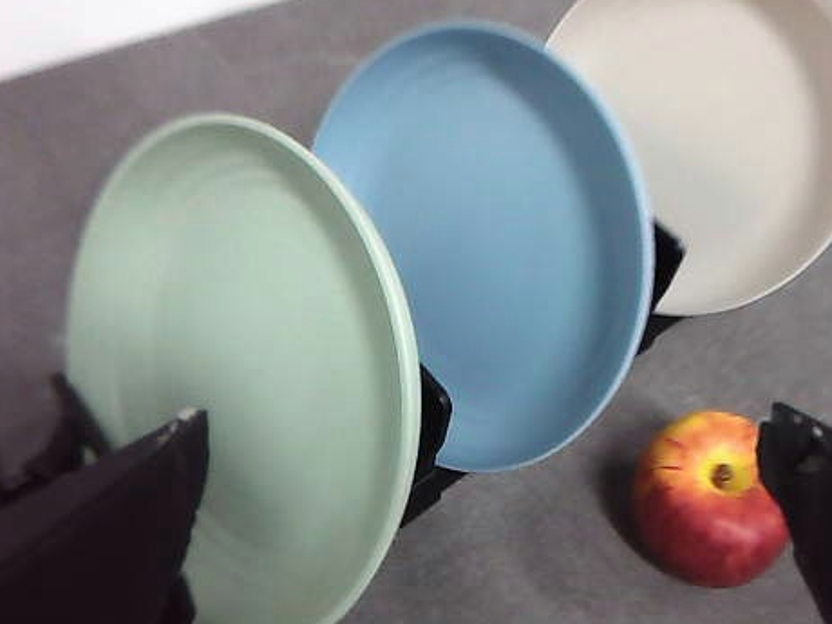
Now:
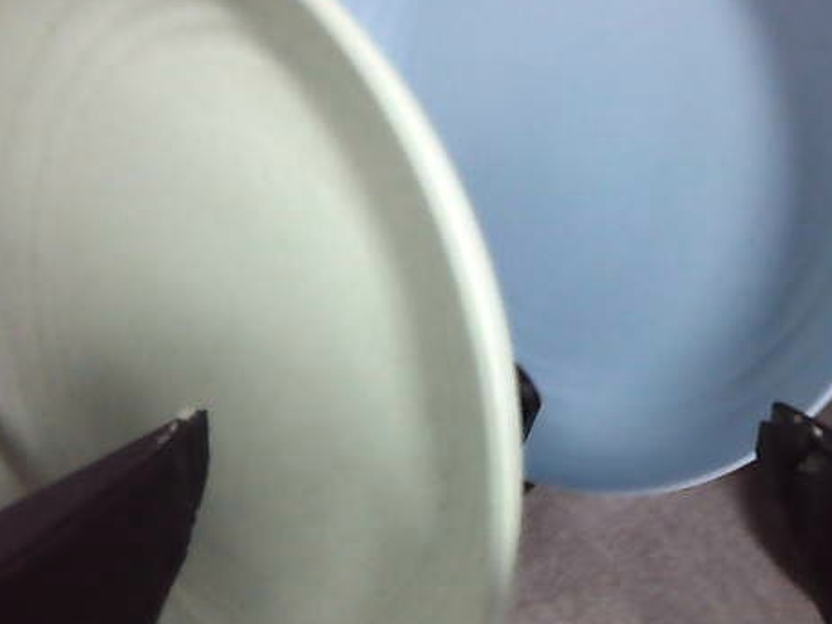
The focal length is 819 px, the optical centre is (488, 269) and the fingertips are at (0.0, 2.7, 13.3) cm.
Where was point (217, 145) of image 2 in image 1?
[262, 248]
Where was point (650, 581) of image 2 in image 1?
[533, 543]
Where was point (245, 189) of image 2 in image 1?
[277, 272]
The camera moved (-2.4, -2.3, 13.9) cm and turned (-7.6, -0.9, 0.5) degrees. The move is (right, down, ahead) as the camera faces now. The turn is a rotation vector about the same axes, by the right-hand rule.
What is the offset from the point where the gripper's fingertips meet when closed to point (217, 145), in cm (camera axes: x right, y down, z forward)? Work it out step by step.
Same point in image 1: (262, 248)
Lens distortion: small
Corrected for the turn = (262, 248) rotated by (7.6, 0.9, -0.5) degrees = (273, 141)
Parallax in x = 273 − 217 = 56 px
Pixels from centre = 273 − 488 = -215 px
Depth = (focal length × move right − pixels from centre × move ahead) / parallax = (819 × (-2.4) − (-215) × 13.9) / 56 = (-1965.6 − (-2988.5)) / 56 = 1022.9 / 56 = 18.3 cm
Right of the camera = (x − centre x) × depth / focal length = (217 − 488) × 18.3 / 819 = -6.1 cm
Down from the camera = (y − centre y) × depth / focal length = (145 − 269) × 18.3 / 819 = -2.8 cm
Offset = (right, down, depth) − fingertips = (-6.1, -2.8, 18.3) − (0.0, 2.7, 13.3) = (-6.1, -5.5, 5.0) cm
If I closed now, would that point be between the fingertips? no
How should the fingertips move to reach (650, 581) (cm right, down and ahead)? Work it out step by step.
Same point in image 1: (533, 543)
Lens distortion: small
Corrected for the turn = (533, 543) rotated by (7.6, 0.9, -0.5) degrees = (546, 426)
Parallax in y = 426 − 581 = -155 px
Pixels from centre = 426 − 269 = 157 px
Depth = (focal length × move down − pixels from centre × move ahead) / parallax = (819 × (-2.3) − 157 × 13.9) / (-155) = (-1883.7 − 2182.3) / (-155) = -4066 / (-155) = 26.2 cm
Right of the camera = (x − centre x) × depth / focal length = (650 − 488) × 26.2 / 819 = 5.2 cm
Down from the camera = (y − centre y) × depth / focal length = (581 − 269) × 26.2 / 819 = 10.0 cm
Offset = (right, down, depth) − fingertips = (5.2, 10.0, 26.2) − (0.0, 2.7, 13.3) = (5.2, 7.3, 12.9) cm
If I closed now, would that point be between the fingertips? no
